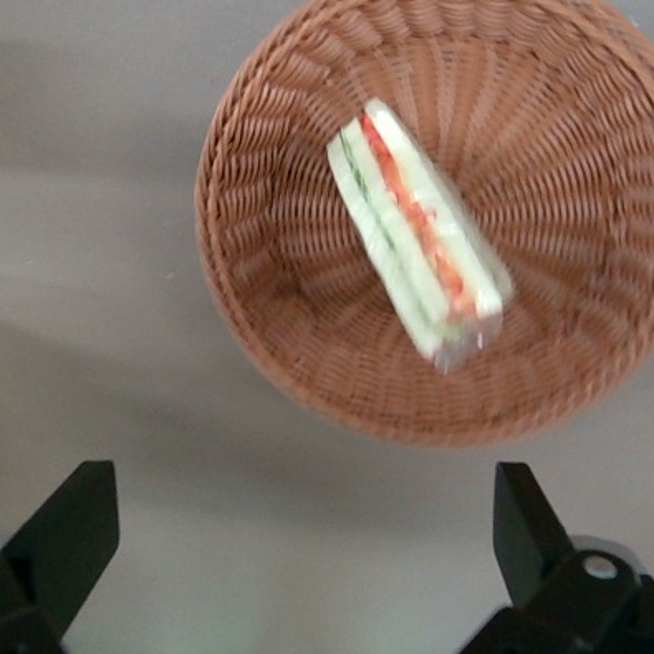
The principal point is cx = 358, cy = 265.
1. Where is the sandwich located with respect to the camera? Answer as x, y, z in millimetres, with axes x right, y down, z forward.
(44, 10, 316)
